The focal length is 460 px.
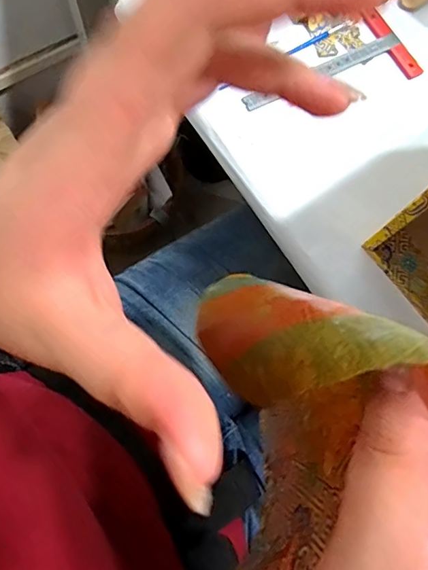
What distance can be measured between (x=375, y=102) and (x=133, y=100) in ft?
1.24

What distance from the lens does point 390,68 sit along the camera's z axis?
420 mm

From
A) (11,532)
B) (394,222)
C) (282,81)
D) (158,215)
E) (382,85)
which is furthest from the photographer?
(158,215)

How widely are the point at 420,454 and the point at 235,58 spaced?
0.12 meters

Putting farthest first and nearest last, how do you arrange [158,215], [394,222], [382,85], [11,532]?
1. [158,215]
2. [382,85]
3. [394,222]
4. [11,532]

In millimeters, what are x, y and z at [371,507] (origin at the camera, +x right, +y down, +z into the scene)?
(41, 57, 126)

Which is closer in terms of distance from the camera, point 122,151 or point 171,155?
point 122,151

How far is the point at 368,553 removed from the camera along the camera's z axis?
4.97 inches

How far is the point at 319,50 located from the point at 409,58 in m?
0.09

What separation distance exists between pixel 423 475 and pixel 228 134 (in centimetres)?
33.2

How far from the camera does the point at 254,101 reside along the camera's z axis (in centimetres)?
40.3

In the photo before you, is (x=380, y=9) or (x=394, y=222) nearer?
(x=394, y=222)

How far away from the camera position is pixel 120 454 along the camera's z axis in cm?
35.1

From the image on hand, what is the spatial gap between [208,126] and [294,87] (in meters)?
0.26

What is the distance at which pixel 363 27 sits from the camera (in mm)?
425

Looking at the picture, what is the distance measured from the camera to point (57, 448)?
26.9cm

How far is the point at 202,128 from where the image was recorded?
0.39 metres

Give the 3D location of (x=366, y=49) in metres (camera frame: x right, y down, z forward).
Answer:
(0.146, -0.228, 0.421)

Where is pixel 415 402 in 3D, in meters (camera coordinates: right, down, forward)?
(0.053, 0.030, 0.124)

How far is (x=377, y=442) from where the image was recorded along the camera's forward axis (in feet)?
0.41

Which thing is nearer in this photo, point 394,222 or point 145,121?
point 145,121

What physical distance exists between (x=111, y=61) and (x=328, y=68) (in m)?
0.38

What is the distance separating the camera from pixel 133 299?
508 mm
